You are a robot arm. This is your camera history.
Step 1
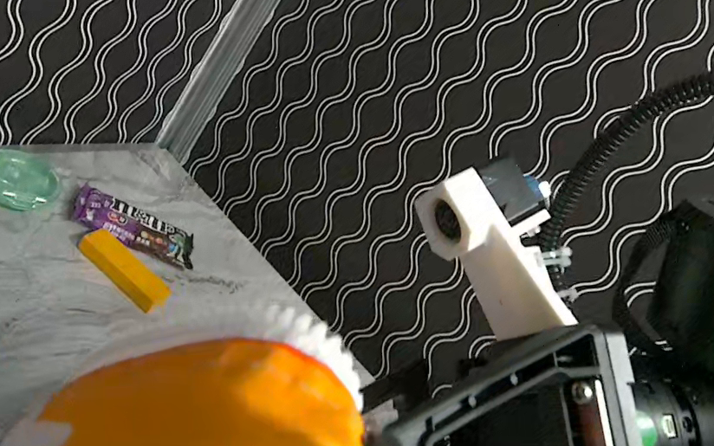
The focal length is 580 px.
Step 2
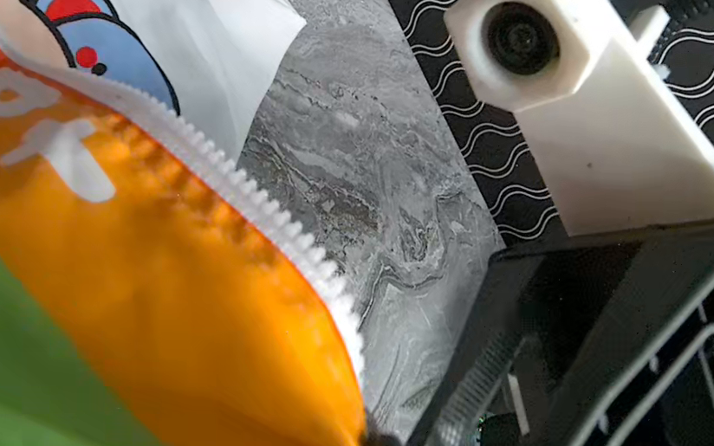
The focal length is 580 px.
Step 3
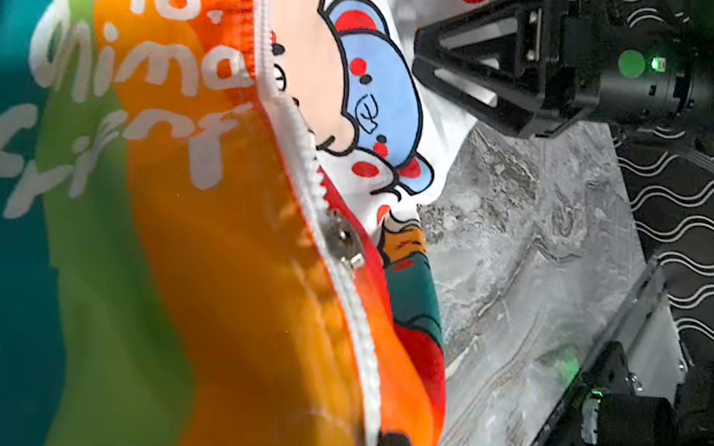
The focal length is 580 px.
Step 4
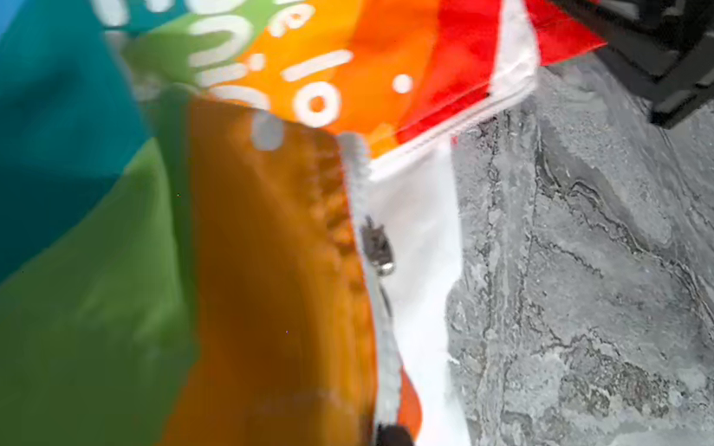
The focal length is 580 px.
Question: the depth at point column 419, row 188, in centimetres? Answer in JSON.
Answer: {"result_cm": 27.8}

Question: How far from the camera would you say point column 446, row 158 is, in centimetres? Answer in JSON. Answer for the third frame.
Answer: {"result_cm": 37.6}

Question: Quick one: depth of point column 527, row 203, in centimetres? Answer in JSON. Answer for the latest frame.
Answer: {"result_cm": 36.6}

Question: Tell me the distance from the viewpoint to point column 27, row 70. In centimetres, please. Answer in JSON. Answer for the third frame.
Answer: {"result_cm": 14.8}

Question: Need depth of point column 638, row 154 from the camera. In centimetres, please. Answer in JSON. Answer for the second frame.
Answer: {"result_cm": 14.6}

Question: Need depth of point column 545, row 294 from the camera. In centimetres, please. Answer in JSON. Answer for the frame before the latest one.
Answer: {"result_cm": 52.7}

